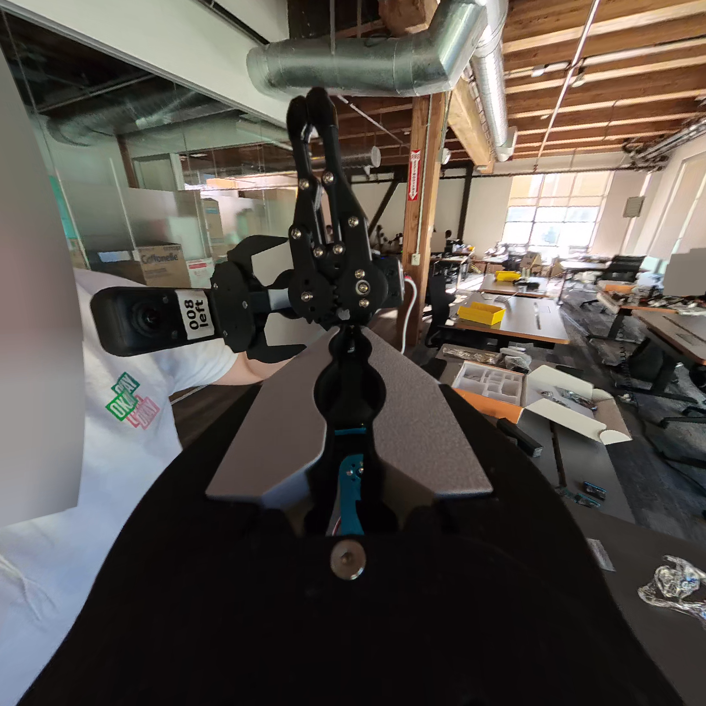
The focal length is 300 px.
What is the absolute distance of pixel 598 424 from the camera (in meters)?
1.082

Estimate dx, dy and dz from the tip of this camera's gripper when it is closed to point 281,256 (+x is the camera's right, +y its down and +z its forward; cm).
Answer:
(-4.6, -5.2, 4.5)

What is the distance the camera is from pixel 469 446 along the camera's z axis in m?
0.075

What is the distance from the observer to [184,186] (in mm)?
3935

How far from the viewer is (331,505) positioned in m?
0.343

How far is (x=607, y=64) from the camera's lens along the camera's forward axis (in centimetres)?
355.3

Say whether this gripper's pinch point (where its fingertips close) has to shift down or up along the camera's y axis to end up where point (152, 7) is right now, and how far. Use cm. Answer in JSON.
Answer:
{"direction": "up", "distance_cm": 221.2}

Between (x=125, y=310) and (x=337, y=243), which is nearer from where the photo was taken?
(x=337, y=243)

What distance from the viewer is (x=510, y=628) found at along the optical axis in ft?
0.140

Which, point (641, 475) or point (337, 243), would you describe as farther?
point (641, 475)

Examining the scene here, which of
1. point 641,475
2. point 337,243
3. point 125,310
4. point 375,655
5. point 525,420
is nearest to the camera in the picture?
point 375,655

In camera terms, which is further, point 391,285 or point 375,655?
point 391,285

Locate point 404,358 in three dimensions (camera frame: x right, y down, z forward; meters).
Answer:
(0.019, 0.002, 0.108)

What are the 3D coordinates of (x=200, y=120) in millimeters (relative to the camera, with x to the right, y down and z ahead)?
(-1753, -2664, 3399)

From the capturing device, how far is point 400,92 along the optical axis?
7.622 feet

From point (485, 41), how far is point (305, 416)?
11.493 feet

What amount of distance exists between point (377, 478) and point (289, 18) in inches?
171.97

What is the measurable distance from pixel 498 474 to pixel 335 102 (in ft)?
19.582

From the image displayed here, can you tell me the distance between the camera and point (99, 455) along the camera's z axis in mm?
283

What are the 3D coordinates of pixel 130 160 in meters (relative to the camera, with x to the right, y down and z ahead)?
(-2.907, -2.522, 3.874)

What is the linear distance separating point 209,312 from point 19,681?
31.7cm

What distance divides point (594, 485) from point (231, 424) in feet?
4.034

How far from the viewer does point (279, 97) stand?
2.867 metres

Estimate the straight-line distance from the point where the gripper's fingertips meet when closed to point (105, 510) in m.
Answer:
0.319

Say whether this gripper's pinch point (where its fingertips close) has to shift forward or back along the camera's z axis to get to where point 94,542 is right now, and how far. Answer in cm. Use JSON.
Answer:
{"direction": "forward", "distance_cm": 12.6}

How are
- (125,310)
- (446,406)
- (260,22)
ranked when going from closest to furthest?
(446,406) → (125,310) → (260,22)

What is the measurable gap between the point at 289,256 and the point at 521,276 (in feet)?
15.268
